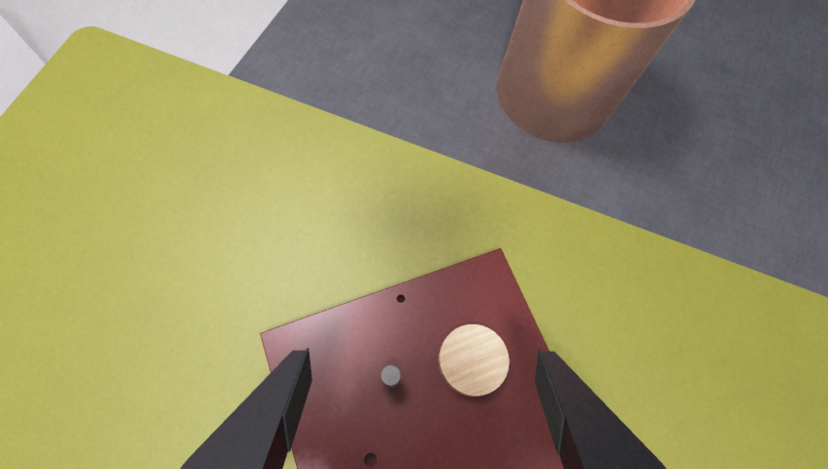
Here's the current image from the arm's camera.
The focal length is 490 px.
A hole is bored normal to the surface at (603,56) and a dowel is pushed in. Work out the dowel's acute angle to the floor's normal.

90°.

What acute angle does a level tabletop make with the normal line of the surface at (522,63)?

0°.

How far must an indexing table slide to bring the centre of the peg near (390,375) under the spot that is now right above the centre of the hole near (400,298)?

4 cm.

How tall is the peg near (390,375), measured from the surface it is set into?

2 cm.

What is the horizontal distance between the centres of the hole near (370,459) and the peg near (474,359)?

7 cm.

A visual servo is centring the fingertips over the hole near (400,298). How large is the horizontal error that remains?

5 cm.

